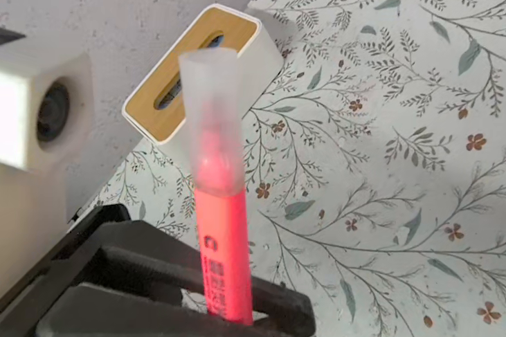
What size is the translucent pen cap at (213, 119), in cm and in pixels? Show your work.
Actual size ≈ 3.7 cm
Opposite edges: (207, 49), (220, 195)
Apparent size = sqrt((220 - 207)^2 + (195 - 49)^2) = 147 px
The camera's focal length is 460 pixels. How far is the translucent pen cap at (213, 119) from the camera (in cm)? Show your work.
Distance from the camera = focal length * actual size / apparent size = 460 * 3.7 / 147 = 11.6 cm
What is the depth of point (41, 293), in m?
0.152
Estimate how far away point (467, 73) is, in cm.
43.4
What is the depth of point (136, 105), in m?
0.563
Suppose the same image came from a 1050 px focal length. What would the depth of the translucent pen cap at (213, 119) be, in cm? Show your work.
Distance from the camera = focal length * actual size / apparent size = 1050 * 3.7 / 147 = 26.4 cm
